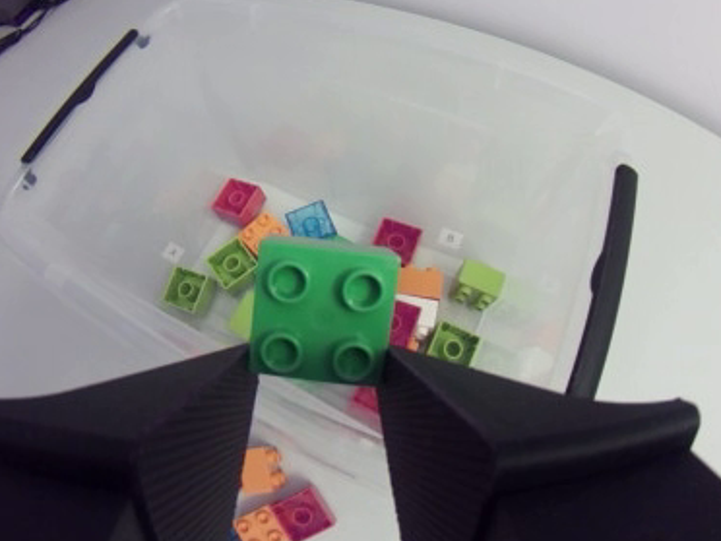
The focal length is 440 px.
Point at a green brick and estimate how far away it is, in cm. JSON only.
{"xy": [324, 287], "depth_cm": 9.1}
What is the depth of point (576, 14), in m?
0.370
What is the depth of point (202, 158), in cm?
32.9
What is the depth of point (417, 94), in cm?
22.4
